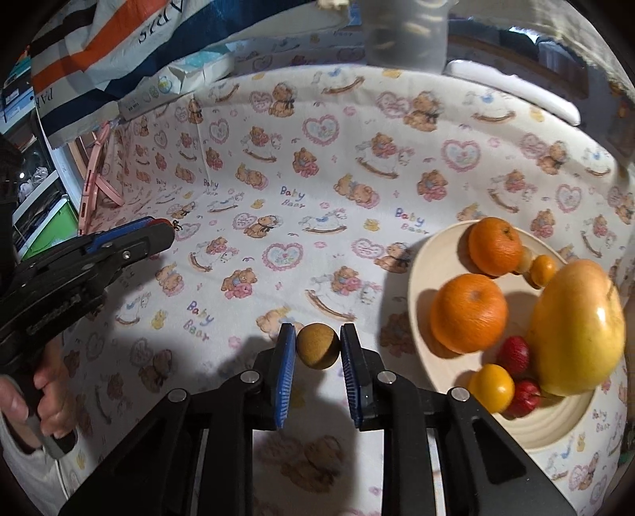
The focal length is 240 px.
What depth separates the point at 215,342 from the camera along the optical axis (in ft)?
0.525

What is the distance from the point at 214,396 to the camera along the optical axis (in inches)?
2.56

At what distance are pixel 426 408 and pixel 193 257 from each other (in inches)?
9.15

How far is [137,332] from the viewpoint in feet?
0.542

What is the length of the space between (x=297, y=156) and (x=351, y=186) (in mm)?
66

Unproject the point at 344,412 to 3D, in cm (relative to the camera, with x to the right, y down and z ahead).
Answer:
(1.6, 8.4, 12.3)

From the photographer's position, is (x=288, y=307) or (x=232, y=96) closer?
(x=288, y=307)

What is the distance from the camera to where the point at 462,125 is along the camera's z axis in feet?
0.502

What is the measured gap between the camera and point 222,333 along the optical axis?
165 millimetres

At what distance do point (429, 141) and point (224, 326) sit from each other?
8.97 inches

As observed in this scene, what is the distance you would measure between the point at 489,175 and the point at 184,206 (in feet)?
1.191

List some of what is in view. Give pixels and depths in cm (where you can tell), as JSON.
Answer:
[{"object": "bowl", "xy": [429, 254], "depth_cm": 17.0}, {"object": "small brown fruit", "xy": [318, 345], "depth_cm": 11.5}, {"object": "large mango-like fruit", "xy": [577, 327]}]

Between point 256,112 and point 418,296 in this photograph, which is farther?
point 256,112

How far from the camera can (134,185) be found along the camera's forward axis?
0.376m

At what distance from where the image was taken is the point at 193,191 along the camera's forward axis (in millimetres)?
318

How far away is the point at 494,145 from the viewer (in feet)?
0.493

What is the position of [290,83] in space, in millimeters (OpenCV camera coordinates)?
(-26, -174, 180)

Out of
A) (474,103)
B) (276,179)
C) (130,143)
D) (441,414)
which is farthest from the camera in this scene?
(130,143)
